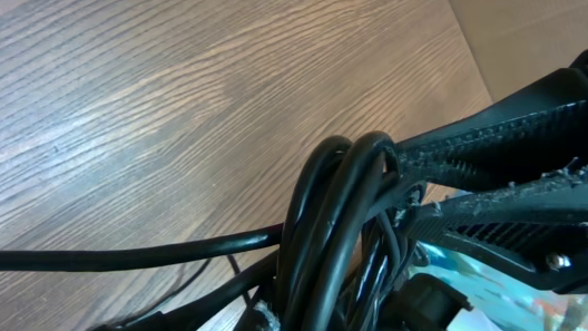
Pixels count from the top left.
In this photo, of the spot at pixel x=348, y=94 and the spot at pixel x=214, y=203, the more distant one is the spot at pixel x=348, y=94.
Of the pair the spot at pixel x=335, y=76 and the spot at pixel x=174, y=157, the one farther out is the spot at pixel x=335, y=76.
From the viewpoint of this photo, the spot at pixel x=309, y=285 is 7.5 cm away.
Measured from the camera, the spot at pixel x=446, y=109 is 68.7 cm away.
